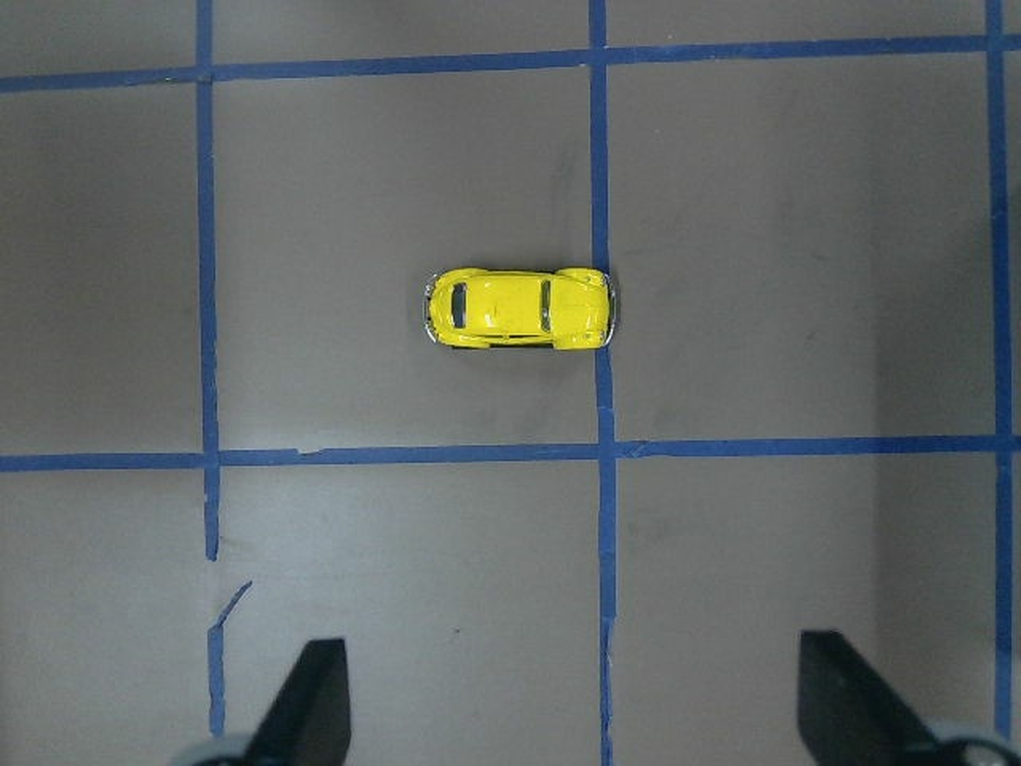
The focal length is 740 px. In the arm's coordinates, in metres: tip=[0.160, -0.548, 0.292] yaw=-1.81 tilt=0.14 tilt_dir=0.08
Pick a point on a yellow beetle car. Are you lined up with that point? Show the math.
Yellow beetle car: pixel (476, 307)
Spot straight below the gripper: (558, 497)
Gap right in the image ~ -0.045 m
Gap up in the image ~ 0.114 m
Image right, in the arm's axes = (cos(yaw), sin(yaw)) = (cos(-1.81), sin(-1.81)) = (-0.237, -0.972)
Image up, in the arm's axes = (-sin(yaw), cos(yaw)) = (0.972, -0.237)
Move = gap right * image right + gap up * image up = -0.045 * (-0.237, -0.972) + 0.114 * (0.972, -0.237) = (0.121, 0.017) m
New position = tip + move = (0.160, -0.548) + (0.121, 0.017) = (0.281, -0.531) m
Length of the move = sqrt(0.121**2 + 0.017**2) = 0.122 m
Lined up (within 0.02 m)? 0.122 >= 0.02, so no
